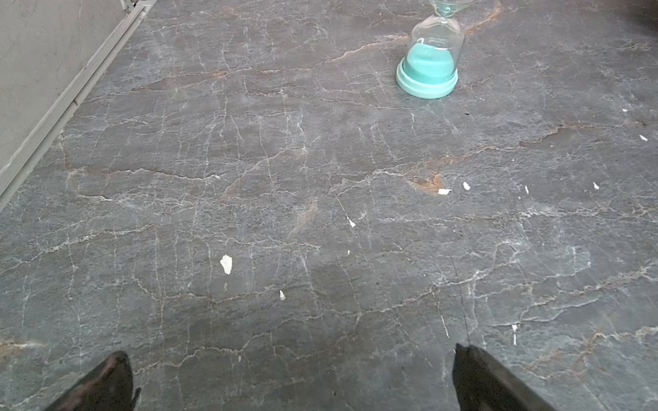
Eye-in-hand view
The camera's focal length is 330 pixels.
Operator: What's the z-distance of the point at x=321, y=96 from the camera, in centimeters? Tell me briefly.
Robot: About 24.4 cm from the camera.
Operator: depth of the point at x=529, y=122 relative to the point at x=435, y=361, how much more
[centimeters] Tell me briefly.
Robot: About 8.0 cm further away.
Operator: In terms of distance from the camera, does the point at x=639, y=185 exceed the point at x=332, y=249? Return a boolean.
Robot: True
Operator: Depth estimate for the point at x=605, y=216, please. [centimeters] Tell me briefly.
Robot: Its depth is about 19.6 cm.
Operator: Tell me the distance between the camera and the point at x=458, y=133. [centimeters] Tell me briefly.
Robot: About 22.7 cm.
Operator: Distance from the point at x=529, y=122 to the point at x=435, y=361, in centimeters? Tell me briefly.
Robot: Approximately 16.6 cm.
